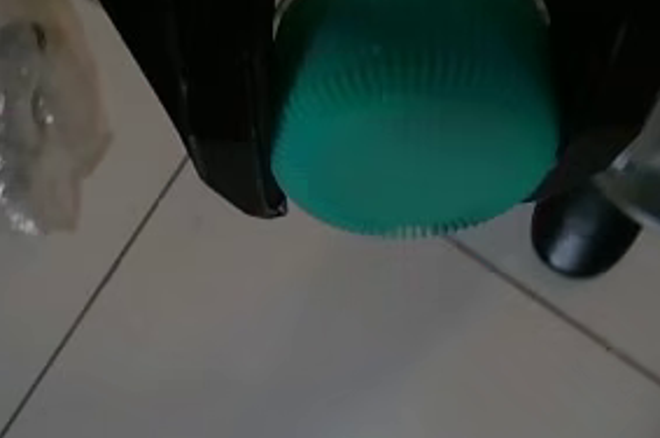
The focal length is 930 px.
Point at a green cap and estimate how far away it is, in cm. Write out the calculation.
Position in the image: (413, 66)
Edges: (281, 89), (553, 89)
Span in pixels = 553 - 281 = 272 px
Actual span ~ 2.5 cm
Depth = focal length * actual span / span in pixels = 930 * 2.5 / 272 = 8.5 cm
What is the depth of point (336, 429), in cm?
62.9
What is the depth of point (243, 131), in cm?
8.4
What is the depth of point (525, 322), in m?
0.610
